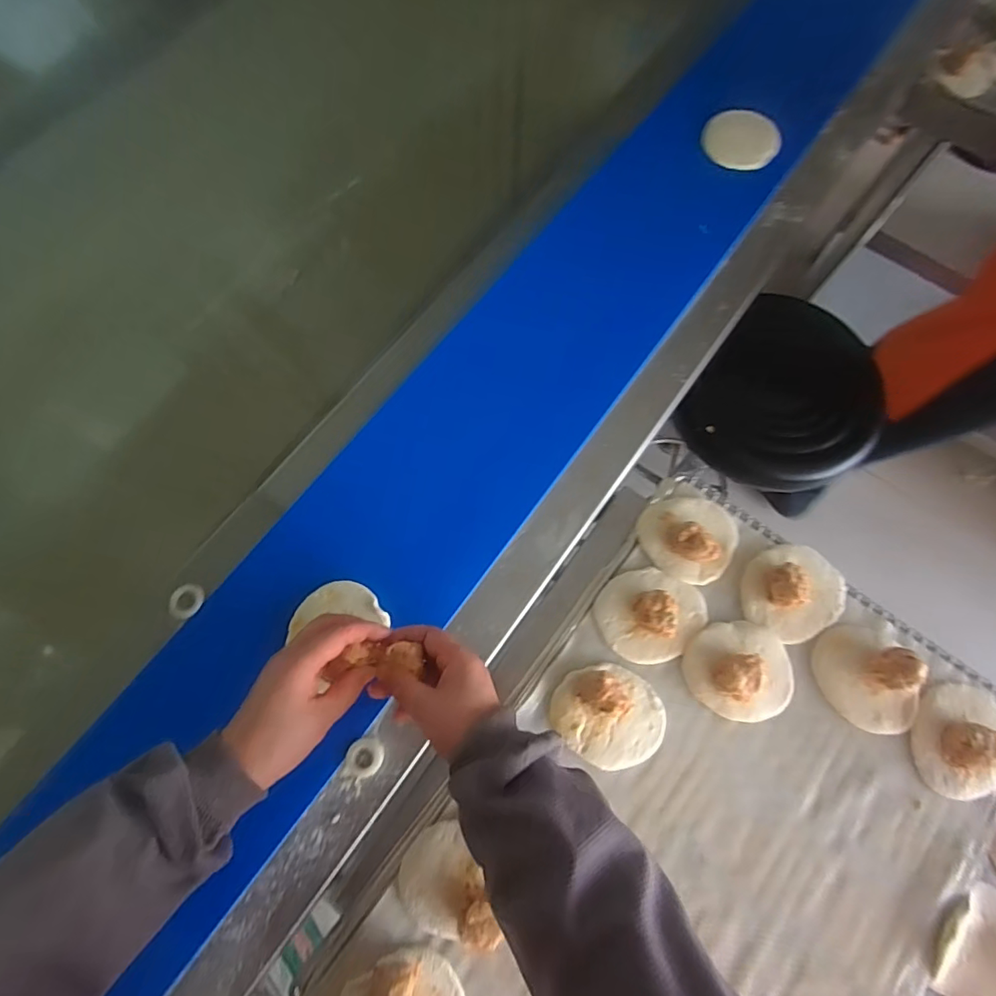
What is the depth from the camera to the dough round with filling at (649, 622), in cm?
49.5
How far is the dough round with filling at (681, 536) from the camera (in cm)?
51.6
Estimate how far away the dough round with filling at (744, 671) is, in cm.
47.8
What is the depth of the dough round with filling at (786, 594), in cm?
50.1
